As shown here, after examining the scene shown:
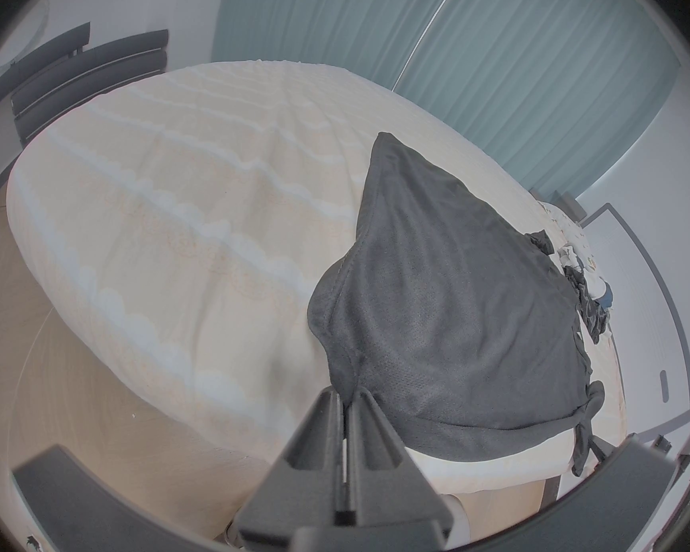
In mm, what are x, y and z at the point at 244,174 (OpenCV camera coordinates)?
(-85, -87, 155)

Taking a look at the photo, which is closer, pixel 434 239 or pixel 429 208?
pixel 434 239

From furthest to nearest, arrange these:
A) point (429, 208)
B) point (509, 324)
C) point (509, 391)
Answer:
1. point (429, 208)
2. point (509, 324)
3. point (509, 391)

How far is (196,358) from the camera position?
86mm

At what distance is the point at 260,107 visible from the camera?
0.242 metres

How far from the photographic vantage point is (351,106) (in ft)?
1.283

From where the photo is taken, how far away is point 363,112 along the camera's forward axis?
393 millimetres

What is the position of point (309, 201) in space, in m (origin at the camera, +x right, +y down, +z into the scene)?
(-0.030, -0.063, 0.168)

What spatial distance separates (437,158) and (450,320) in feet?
1.316

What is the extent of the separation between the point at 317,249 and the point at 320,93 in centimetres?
46.8

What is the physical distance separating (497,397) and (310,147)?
0.314 metres

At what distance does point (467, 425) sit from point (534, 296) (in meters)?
0.225

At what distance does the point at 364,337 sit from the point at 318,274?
2.01 inches

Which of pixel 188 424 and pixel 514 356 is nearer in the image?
pixel 188 424

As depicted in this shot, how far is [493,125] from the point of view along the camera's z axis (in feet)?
3.531

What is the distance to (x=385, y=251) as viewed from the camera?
0.161m

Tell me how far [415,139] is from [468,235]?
1.047 feet

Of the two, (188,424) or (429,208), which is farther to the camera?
(429,208)

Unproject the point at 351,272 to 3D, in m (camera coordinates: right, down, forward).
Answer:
(0.004, -0.003, 0.138)

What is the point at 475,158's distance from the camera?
25.71 inches

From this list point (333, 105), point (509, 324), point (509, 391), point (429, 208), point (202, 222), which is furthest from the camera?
point (333, 105)

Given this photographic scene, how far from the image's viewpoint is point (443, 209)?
243 mm

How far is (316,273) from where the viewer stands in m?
0.136
